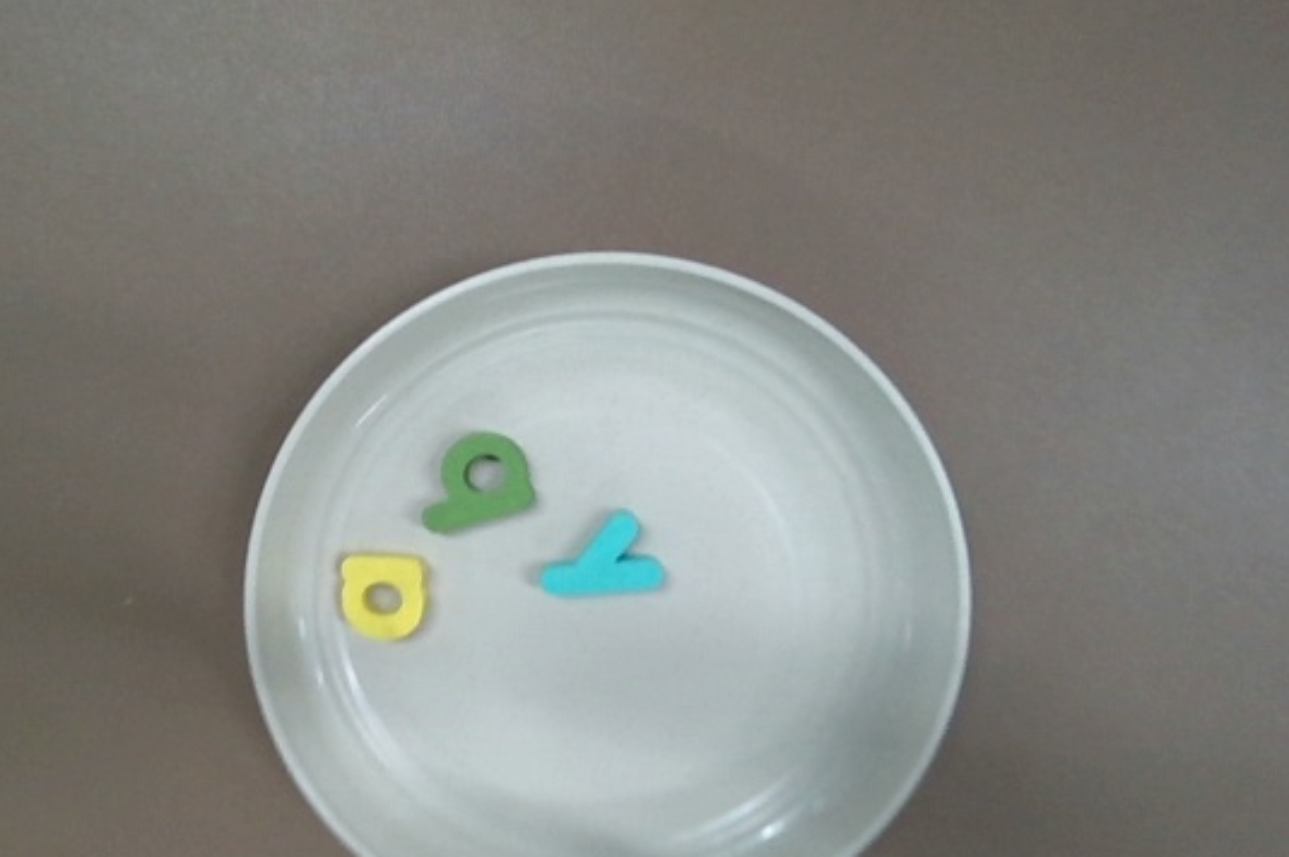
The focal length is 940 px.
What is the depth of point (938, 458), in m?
0.266
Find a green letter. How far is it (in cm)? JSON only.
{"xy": [478, 480], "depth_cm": 26.9}
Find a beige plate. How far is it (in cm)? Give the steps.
Pixel: (839, 783)
Endpoints: (244, 603), (969, 603)
Size in pixels = 969 - 244 = 725 px
True size ≈ 19.8 cm
Distance from the camera = focal length * true size / size in pixels = 940 * 19.8 / 725 = 25.7 cm
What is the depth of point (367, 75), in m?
0.253
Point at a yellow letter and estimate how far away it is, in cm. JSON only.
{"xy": [381, 595], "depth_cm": 27.6}
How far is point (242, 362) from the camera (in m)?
0.272
